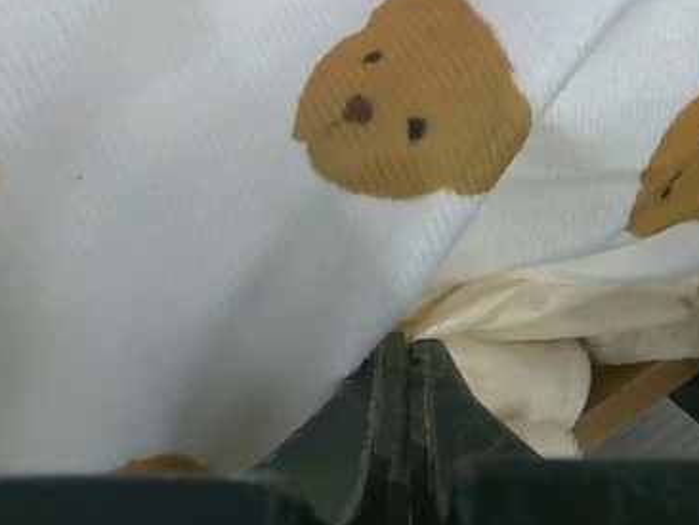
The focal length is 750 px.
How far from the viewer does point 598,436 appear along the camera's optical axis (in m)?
0.207

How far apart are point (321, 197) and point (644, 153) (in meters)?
0.059

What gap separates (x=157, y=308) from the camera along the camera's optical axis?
0.393 feet

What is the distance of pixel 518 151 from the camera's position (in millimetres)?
122

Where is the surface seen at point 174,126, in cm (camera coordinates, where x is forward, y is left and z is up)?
(11.6, 2.6, 2.0)

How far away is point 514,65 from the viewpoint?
0.118 metres

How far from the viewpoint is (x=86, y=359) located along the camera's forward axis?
0.120 metres

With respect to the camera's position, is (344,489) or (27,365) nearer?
(344,489)

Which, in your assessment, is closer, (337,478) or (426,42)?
(337,478)

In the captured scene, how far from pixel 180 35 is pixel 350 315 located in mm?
51

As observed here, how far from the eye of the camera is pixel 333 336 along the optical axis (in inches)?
4.95

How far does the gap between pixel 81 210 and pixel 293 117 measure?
34 mm

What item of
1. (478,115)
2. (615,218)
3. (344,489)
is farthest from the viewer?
(615,218)

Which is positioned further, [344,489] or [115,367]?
[115,367]

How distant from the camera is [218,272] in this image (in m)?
0.120

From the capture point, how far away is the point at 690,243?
0.150m

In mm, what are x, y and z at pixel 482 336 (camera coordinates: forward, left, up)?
(146, -26, -15)

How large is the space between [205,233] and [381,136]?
0.031 meters

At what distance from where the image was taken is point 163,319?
120mm

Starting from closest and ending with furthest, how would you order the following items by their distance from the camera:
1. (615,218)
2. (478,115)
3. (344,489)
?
(344,489) < (478,115) < (615,218)

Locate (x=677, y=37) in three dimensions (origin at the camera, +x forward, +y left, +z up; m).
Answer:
(0.125, -0.057, 0.039)
